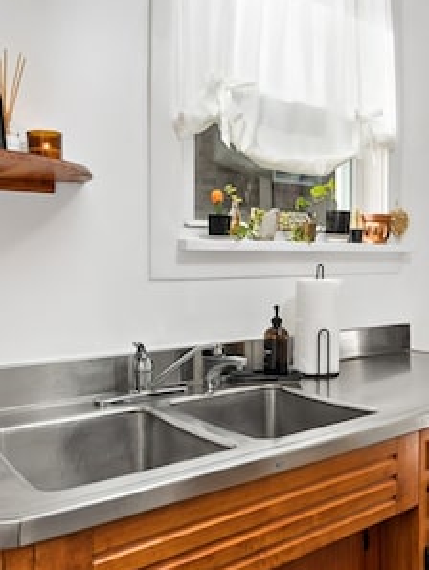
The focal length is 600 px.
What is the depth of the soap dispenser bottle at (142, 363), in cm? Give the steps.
Endpoints: (142, 342), (142, 392)
Physical span ≈ 13.3 cm
Span in pixels = 392 - 342 = 50 px
Distance from the camera = focal length * physical span / span in pixels = 600 * 13.3 / 50 = 159.6 cm
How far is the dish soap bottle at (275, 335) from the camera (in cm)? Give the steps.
Endpoints: (276, 304), (276, 375)
Physical span ≈ 22.2 cm
Span in pixels = 375 - 304 = 71 px
Distance from the camera = focal length * physical span / span in pixels = 600 * 22.2 / 71 = 187.6 cm
